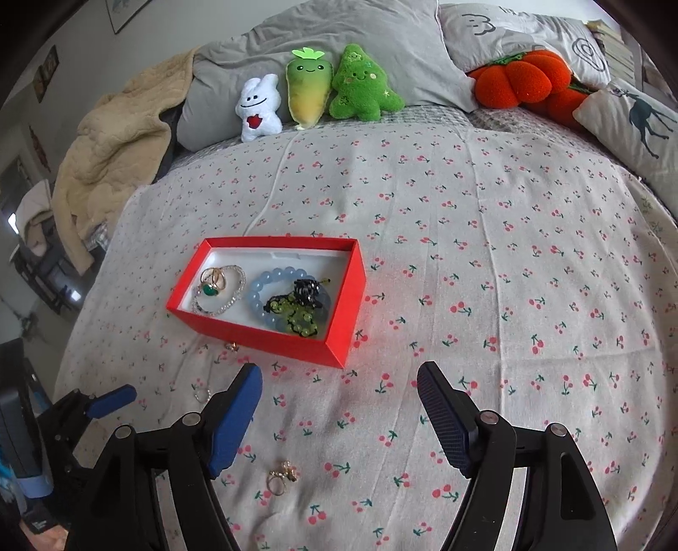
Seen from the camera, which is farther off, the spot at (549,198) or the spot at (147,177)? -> The spot at (147,177).
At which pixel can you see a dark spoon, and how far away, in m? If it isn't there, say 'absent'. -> absent
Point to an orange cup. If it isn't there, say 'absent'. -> absent
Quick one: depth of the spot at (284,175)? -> Roughly 0.372 m.
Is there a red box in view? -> Yes.
